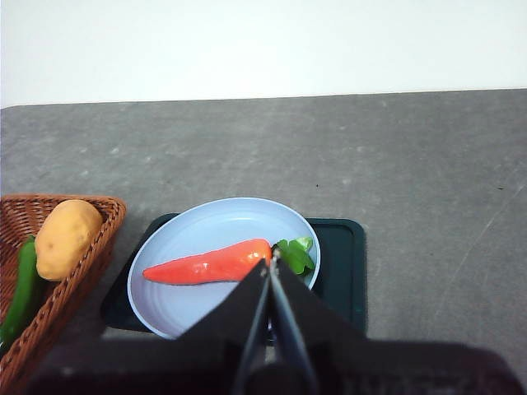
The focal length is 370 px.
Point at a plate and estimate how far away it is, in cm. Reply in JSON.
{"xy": [207, 223], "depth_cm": 45.9}
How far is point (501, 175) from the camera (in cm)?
48.7
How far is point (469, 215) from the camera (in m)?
0.439
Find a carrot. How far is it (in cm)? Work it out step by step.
Location: (207, 263)
Endpoints: (159, 282), (271, 253)
Apparent size = √((271 - 159)² + (282 - 253)²) = 116 px
Physical size ≈ 12.4 cm
Distance = focal length × physical size / apparent size = 370 × 12.4 / 116 = 39.6 cm
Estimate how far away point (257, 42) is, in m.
0.708
